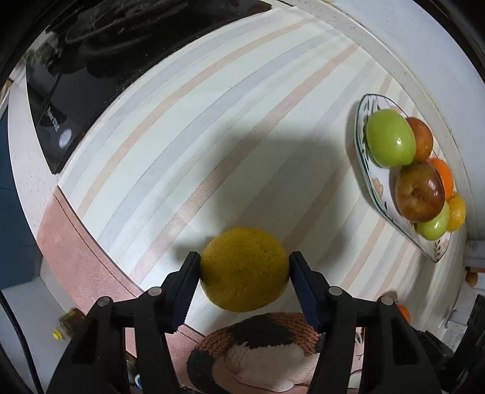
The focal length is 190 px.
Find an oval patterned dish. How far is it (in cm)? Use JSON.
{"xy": [379, 179], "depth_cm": 16.0}
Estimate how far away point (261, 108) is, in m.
0.156
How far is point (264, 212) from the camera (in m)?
0.151
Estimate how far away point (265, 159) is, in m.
0.153
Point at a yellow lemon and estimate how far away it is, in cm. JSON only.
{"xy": [245, 265], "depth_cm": 9.4}
